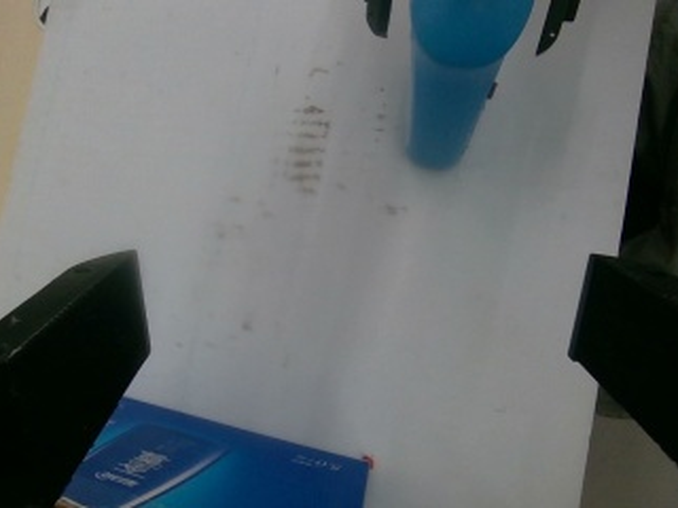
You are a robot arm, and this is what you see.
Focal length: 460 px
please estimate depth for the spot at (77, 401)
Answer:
Approximately 7.1 centimetres.
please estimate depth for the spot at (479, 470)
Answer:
Approximately 33.2 centimetres.
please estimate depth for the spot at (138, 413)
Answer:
Approximately 33.1 centimetres.
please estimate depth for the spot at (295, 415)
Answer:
Approximately 34.9 centimetres.
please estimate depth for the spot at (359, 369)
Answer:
Approximately 34.7 centimetres.
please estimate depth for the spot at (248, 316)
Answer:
Approximately 36.0 centimetres.
